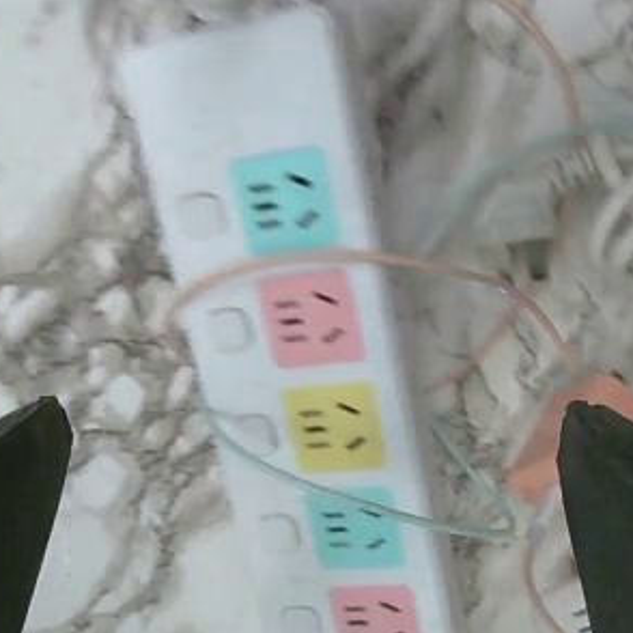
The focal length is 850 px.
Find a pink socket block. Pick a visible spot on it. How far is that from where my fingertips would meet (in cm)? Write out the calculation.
Where the fingertips would meet: at (316, 424), depth ≈ 14.9 cm
Pink socket block: at (373, 614), depth ≈ 32.9 cm
Ahead = object depth - fingertip depth = 32.9 - 14.9 = 18.0 cm
Right of the fingertips ≈ 1.5 cm
Down from the fingertips ≈ 9.7 cm
Distance = √(ahead² + right² + down²) = √(18.0² + 1.5² + 9.7²) = 20.5 cm
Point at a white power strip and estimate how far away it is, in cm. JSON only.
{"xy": [248, 113], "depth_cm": 28.2}
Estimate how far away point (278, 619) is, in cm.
34.1
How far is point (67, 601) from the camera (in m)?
0.424
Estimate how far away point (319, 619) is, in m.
0.335
